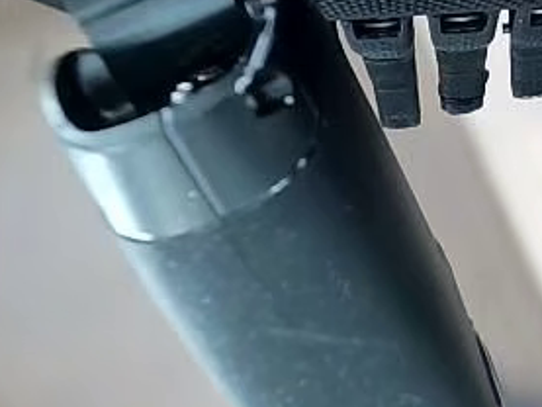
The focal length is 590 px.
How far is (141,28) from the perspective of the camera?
0.206ft

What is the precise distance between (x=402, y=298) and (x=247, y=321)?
0.062ft

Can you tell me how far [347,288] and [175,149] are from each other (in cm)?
2.6

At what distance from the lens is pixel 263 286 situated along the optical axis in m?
0.07

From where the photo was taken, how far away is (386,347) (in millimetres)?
75

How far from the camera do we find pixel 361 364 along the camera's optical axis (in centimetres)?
7.5

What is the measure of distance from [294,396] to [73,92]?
44 mm

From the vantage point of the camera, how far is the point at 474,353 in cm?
8.5

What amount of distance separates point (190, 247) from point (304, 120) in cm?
1.8

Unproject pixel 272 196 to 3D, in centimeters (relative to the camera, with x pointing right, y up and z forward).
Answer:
(0.0, 0.1, 6.5)

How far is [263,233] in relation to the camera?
0.07 meters

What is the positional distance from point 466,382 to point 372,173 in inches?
1.36

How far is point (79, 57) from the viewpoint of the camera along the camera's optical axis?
0.07 m

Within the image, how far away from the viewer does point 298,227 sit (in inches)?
2.62

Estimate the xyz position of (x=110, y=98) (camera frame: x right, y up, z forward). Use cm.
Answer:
(-1.7, 1.1, 6.8)

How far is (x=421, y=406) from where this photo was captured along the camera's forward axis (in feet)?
0.26

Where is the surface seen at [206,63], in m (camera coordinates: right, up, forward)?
(-0.007, 0.015, 0.064)

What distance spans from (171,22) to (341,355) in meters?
0.04
